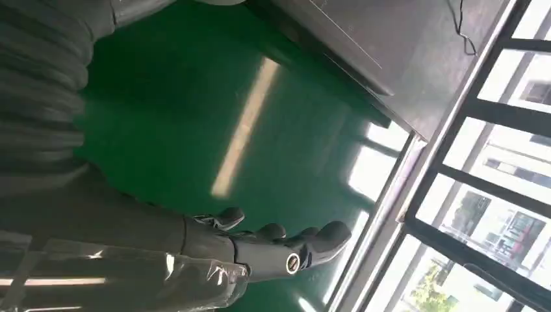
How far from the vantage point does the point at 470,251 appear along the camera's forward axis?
175.9 centimetres

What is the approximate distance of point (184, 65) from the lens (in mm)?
229

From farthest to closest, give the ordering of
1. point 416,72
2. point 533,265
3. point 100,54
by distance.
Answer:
point 533,265
point 416,72
point 100,54

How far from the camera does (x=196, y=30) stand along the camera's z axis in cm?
22.5

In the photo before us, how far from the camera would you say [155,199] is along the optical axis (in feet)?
0.854

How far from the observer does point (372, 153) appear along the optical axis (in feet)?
1.654

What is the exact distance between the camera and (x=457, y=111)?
6.295 feet

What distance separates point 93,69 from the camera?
0.623ft

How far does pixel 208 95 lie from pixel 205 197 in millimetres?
108

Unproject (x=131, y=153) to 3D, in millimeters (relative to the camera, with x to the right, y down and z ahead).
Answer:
(-118, -4, 229)

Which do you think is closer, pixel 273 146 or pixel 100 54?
pixel 100 54

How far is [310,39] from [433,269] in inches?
82.18

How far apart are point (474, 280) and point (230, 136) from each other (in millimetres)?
2072

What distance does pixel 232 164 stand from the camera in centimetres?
30.4

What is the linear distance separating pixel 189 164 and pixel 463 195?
6.802 feet

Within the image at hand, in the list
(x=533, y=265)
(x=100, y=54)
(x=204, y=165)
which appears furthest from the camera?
(x=533, y=265)

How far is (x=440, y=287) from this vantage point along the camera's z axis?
6.000ft

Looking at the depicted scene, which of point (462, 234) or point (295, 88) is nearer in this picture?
point (295, 88)

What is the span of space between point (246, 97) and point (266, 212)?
0.165 m

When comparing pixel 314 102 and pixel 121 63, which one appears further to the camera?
pixel 314 102

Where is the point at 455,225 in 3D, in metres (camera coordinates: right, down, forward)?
(1.189, 0.445, 1.843)

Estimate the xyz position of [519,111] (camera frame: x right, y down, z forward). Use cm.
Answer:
(149.9, -28.7, 171.3)

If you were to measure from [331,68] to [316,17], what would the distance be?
0.093 m
